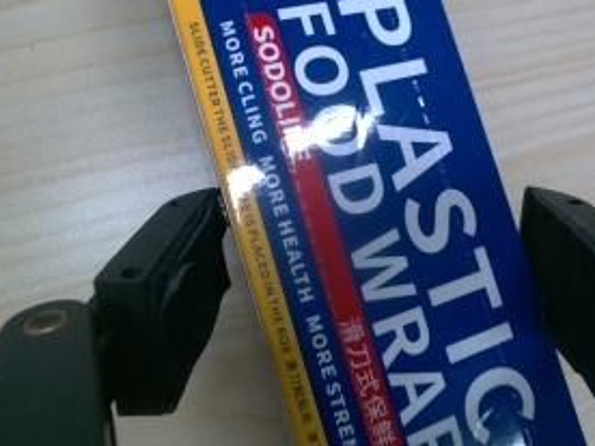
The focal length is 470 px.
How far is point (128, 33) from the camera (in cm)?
12.7
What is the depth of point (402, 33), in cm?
8.9
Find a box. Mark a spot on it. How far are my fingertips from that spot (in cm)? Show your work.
Where the fingertips would meet: at (365, 220), depth ~ 11.4 cm
Box: at (414, 358), depth ~ 7.9 cm
Forward = object depth - fingertip depth = 7.9 - 11.4 = -3.5 cm
Right of the fingertips ~ 0.5 cm
Down from the fingertips ~ 2.1 cm
Distance = sqrt(forward**2 + right**2 + down**2) = sqrt((-3.5)**2 + 0.5**2 + 2.1**2) = 4.1 cm
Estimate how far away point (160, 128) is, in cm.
12.6
